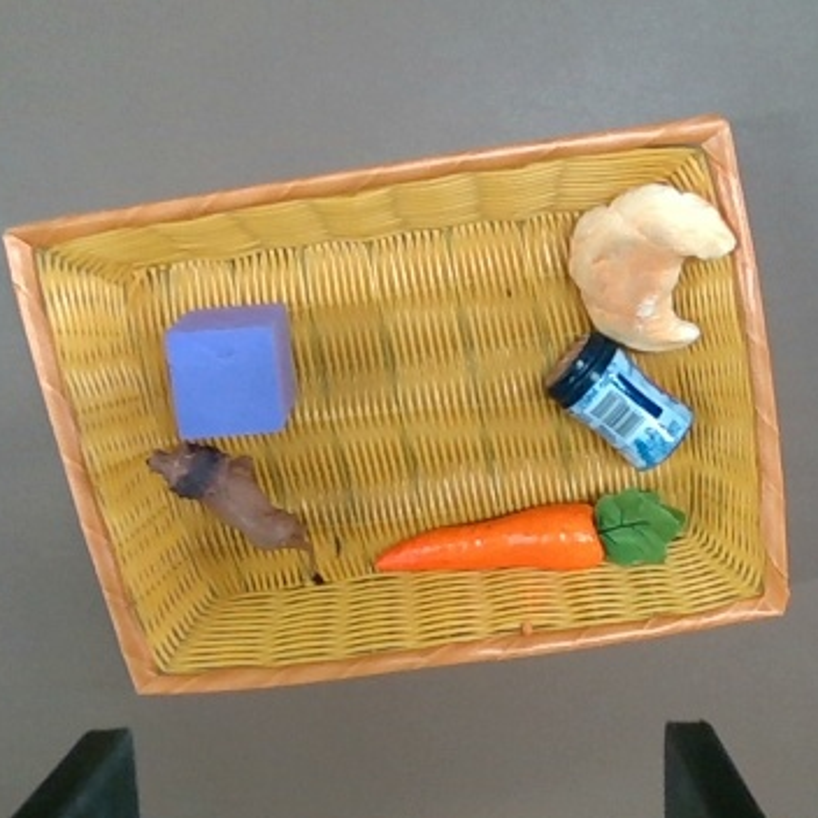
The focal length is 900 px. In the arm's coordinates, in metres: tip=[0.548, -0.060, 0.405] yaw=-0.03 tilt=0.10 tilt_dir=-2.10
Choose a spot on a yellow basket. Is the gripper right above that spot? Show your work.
Yellow basket: pixel (66, 347)
Spot straight below the gripper: (470, 375)
Gap right in the picture ~ -0.223 m
Gap up in the picture ~ 0.028 m
Picture right, in the arm's axes = (cos(yaw), sin(yaw)) = (cos(-0.03), sin(-0.03)) = (1.000, -0.030)
Picture up, in the arm's axes = (-sin(yaw), cos(yaw)) = (0.030, 1.000)
Move = gap right * picture right + gap up * picture up = -0.223 * (1.000, -0.030) + 0.028 * (0.030, 1.000) = (-0.222, 0.035) m
New position = tip + move = (0.548, -0.060) + (-0.222, 0.035) = (0.326, -0.025) m
Distance to move = sqrt((-0.222)**2 + 0.035**2) = 0.225 m
Lined up (within 0.02 m)? 0.225 >= 0.02, so no
